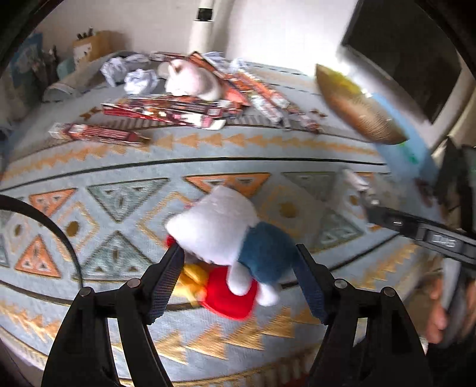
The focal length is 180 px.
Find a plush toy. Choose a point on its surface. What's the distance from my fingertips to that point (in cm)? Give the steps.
Where the fingertips would meet: pixel (235, 246), depth ≈ 13.1 cm
Plush toy: pixel (222, 229), depth ≈ 10.3 cm
Forward = object depth - fingertip depth = 10.3 - 13.1 = -2.8 cm
Right of the fingertips ≈ -0.8 cm
Down from the fingertips ≈ -1.8 cm
Distance = sqrt(forward^2 + right^2 + down^2) = sqrt((-2.8)^2 + (-0.8)^2 + (-1.8)^2) = 3.4 cm
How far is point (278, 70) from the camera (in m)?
0.405
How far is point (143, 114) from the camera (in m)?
0.192
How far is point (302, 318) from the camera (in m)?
0.113
